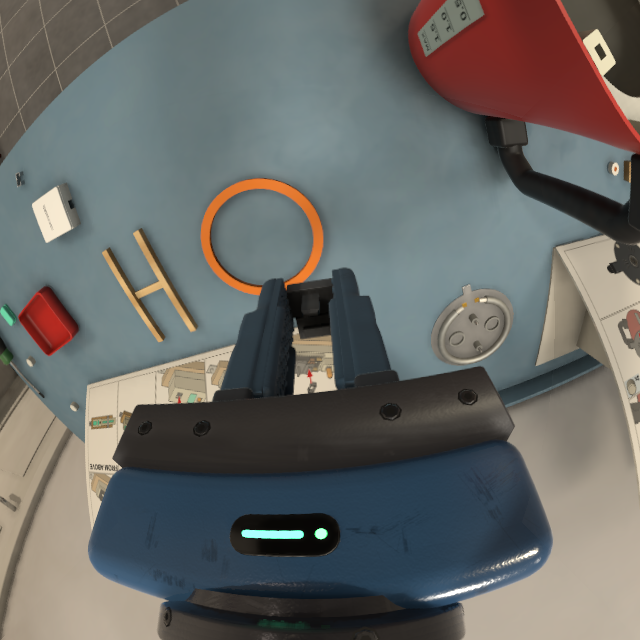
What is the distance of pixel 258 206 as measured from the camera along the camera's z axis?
242mm

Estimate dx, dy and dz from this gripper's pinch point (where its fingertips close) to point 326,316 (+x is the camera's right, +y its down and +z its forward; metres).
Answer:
(0.007, 0.010, 0.000)

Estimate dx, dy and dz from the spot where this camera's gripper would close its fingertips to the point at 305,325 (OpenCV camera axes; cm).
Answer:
(-0.3, 1.5, 0.3)

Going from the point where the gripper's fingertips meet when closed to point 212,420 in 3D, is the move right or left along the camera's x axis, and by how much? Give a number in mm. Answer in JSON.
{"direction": "left", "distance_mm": 21}

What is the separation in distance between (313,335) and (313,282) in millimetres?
27

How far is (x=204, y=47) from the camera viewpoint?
0.516ft

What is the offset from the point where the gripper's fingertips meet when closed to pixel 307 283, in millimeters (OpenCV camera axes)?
(-2, -7, -3)

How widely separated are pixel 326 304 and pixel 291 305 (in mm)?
18

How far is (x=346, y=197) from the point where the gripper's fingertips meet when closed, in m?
0.129

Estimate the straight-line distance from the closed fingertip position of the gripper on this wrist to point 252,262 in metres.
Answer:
0.140

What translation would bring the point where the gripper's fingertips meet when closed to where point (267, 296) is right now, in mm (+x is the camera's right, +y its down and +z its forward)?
(-19, 1, -22)

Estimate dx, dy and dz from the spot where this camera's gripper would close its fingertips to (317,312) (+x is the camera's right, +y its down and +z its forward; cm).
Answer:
(0.3, 0.8, -1.9)

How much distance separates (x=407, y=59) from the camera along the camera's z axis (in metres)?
0.168

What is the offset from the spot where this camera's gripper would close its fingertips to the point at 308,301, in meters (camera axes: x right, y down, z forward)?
(-0.001, 0.003, -0.012)

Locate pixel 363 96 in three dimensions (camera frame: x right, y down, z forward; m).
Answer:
(0.035, -0.177, 0.189)

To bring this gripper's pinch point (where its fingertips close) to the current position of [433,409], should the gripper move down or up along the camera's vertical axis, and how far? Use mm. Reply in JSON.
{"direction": "down", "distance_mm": 31}

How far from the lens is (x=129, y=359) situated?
0.342 metres

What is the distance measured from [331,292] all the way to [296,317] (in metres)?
0.023

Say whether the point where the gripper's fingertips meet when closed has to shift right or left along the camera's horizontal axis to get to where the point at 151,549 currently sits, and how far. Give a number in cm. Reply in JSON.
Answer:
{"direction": "left", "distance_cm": 2.7}

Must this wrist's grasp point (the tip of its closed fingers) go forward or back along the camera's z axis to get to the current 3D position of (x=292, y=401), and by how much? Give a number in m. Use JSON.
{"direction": "back", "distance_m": 0.086}
